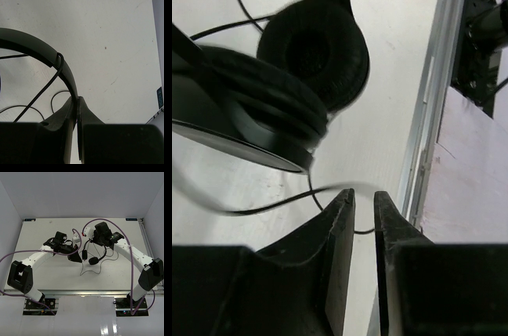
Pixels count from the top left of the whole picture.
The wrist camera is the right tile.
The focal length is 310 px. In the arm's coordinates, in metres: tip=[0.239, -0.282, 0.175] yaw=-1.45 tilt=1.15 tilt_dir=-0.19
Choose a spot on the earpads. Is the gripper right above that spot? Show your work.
Earpads: pixel (315, 50)
Going straight down, the gripper lands at: (272, 204)
Error right in the image ≈ -0.016 m, after correcting for the viewing angle (in raw pixels, the point is right of the landing spot)
Error up in the image ≈ 0.087 m
Image right, in the arm's axes = (cos(yaw), sin(yaw)) = (cos(-1.45), sin(-1.45)) = (0.121, -0.993)
Image up, in the arm's axes = (-sin(yaw), cos(yaw)) = (0.993, 0.121)
Move = error right · image right + error up · image up = -0.016 · (0.121, -0.993) + 0.087 · (0.993, 0.121) = (0.084, 0.026) m
New position = tip + move = (0.239, -0.282) + (0.084, 0.026) = (0.323, -0.256) m
Length of the move = √(0.084² + 0.026²) = 0.088 m
Lined up (within 0.02 m)? 0.088 ≥ 0.02, so no
